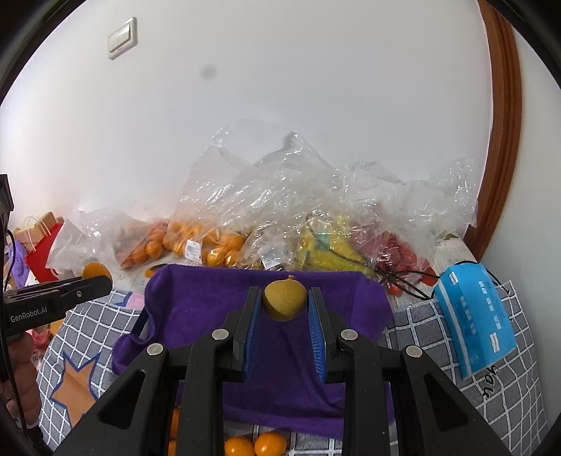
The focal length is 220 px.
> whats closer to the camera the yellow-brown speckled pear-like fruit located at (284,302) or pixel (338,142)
the yellow-brown speckled pear-like fruit located at (284,302)
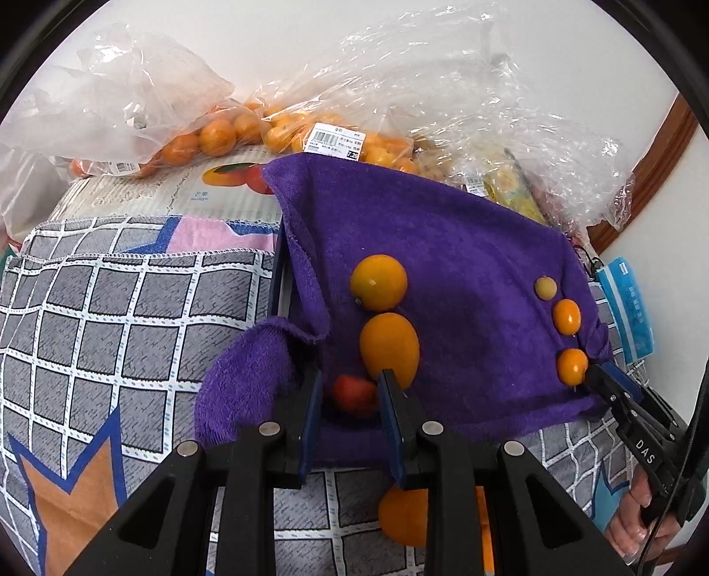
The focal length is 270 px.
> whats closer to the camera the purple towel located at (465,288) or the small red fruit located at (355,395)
the small red fruit
